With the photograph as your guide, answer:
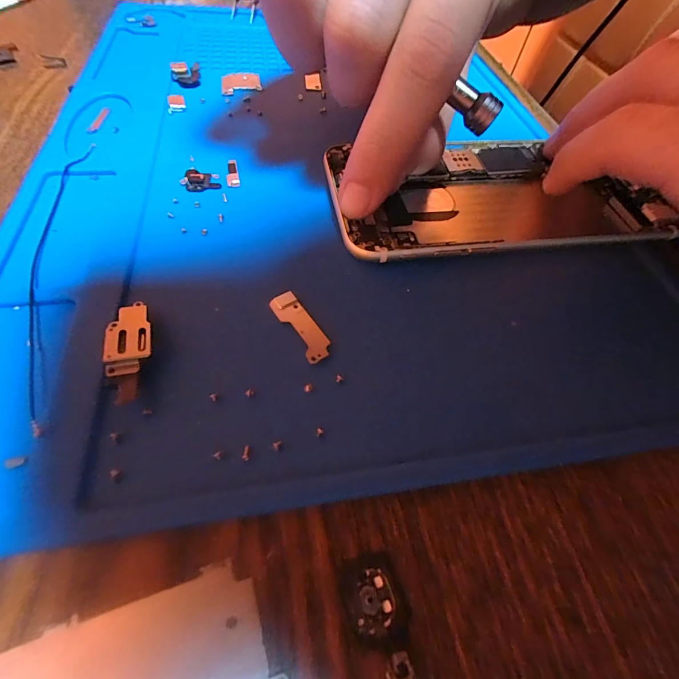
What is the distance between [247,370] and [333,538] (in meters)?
0.05

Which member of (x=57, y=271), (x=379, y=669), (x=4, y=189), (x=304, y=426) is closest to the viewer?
(x=379, y=669)

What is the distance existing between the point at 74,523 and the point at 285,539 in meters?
0.04

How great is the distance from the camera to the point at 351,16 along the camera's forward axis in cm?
9.2

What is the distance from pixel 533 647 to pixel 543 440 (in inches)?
1.68

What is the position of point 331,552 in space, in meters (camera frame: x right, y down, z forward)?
(-0.002, 0.046, 0.075)

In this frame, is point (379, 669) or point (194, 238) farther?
point (194, 238)

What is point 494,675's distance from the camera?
6.7 cm

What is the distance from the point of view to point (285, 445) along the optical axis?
85 millimetres

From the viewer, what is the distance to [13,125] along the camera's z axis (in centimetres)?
15.2

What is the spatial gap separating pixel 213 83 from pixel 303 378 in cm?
17.8

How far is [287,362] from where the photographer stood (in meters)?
0.10

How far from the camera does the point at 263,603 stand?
6.9 cm

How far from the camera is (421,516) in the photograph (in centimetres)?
8.1

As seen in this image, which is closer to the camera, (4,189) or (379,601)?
(379,601)

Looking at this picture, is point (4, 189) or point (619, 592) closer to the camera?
point (619, 592)

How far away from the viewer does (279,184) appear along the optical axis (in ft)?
0.47

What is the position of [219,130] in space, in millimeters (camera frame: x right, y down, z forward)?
(-56, -97, 163)

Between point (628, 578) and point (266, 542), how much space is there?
0.08 meters

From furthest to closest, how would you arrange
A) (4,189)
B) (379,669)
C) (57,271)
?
(4,189), (57,271), (379,669)

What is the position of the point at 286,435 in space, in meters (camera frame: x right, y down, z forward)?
(-0.013, 0.024, 0.086)

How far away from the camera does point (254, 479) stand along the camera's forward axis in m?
0.08

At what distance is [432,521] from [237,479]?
0.04 meters
